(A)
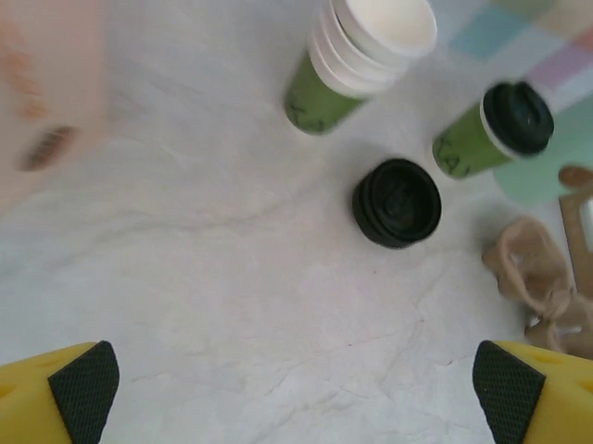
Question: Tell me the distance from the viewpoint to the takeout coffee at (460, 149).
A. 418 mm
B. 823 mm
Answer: A

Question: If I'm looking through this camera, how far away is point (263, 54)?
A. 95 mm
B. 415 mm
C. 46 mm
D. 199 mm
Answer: B

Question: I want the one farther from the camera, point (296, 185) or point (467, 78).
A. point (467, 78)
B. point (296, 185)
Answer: A

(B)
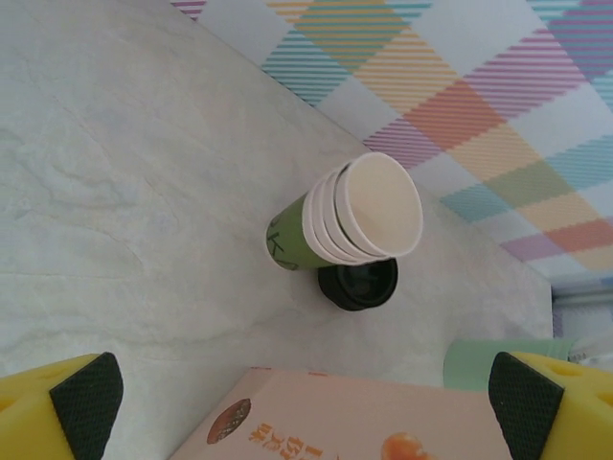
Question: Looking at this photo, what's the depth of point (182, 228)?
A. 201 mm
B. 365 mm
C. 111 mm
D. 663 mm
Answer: B

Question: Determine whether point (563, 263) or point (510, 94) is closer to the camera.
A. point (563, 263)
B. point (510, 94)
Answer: B

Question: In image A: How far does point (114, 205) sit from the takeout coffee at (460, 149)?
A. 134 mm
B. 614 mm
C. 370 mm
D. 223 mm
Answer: C

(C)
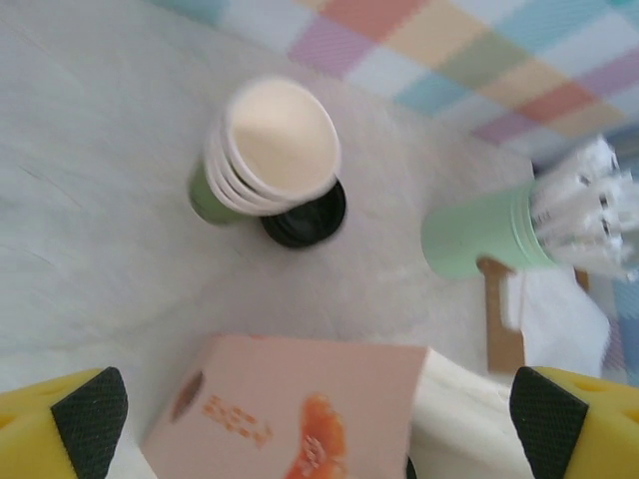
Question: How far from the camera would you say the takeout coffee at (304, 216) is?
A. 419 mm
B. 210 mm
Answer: A

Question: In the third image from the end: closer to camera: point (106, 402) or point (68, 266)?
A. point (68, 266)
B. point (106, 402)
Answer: B

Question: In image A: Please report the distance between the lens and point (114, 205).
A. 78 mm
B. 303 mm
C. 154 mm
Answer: B

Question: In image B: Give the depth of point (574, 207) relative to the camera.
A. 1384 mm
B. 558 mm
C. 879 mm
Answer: B

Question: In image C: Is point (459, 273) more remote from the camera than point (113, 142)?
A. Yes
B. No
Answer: A

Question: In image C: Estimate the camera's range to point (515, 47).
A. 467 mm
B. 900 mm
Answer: A

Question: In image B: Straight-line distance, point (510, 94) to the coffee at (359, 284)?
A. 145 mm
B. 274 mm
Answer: B

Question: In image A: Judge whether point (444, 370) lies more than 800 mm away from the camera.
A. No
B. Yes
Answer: A

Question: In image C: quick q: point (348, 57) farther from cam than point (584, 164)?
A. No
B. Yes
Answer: B

